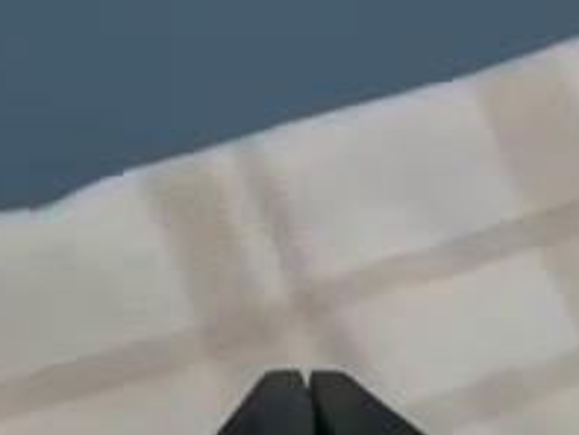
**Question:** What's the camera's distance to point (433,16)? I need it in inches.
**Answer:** 8.6 inches

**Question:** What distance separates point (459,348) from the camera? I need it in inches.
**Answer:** 6.9 inches

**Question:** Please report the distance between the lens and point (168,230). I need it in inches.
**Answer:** 7.2 inches

